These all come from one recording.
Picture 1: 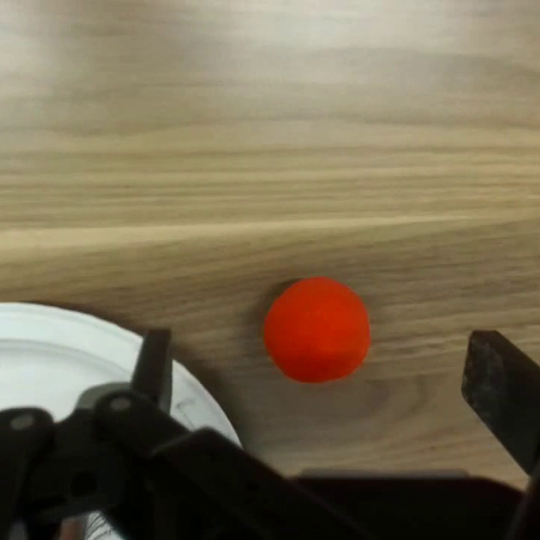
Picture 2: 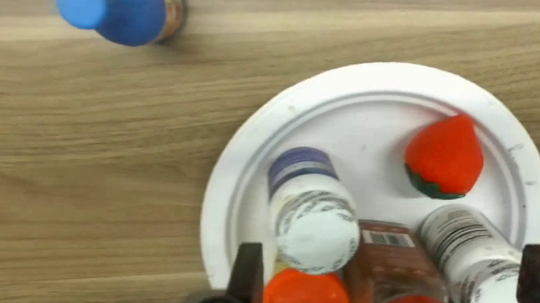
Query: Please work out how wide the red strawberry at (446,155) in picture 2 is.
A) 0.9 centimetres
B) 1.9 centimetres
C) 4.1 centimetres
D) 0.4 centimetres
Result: C
